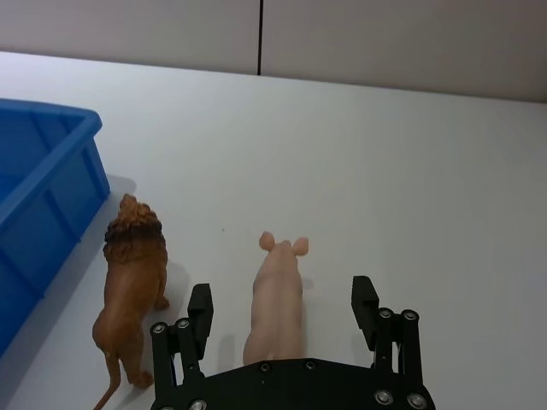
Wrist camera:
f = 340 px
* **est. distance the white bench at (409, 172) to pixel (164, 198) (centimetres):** 24
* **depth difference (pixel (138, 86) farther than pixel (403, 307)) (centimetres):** 20
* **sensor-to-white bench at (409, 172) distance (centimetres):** 34
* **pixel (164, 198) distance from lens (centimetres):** 29
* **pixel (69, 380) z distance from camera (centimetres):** 19
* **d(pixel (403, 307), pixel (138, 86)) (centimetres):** 40
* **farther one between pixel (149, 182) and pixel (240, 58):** pixel (240, 58)
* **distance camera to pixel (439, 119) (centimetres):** 41
